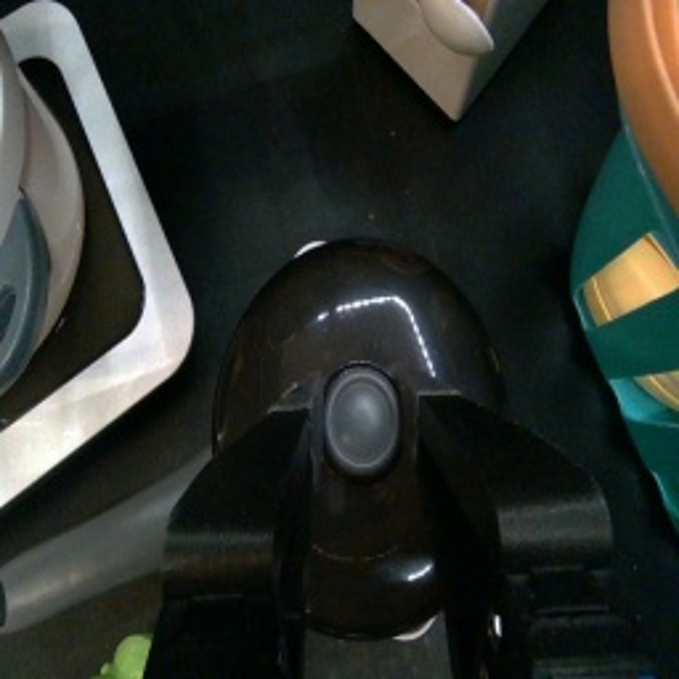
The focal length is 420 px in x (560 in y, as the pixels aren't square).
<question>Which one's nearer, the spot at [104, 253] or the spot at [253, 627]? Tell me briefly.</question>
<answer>The spot at [253, 627] is the nearer one.</answer>
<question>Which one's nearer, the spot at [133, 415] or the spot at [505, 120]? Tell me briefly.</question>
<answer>The spot at [133, 415] is the nearer one.</answer>
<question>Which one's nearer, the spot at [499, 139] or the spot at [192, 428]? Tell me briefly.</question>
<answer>The spot at [192, 428] is the nearer one.</answer>
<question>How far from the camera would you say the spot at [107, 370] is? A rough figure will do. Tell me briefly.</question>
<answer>Its depth is about 0.18 m.</answer>
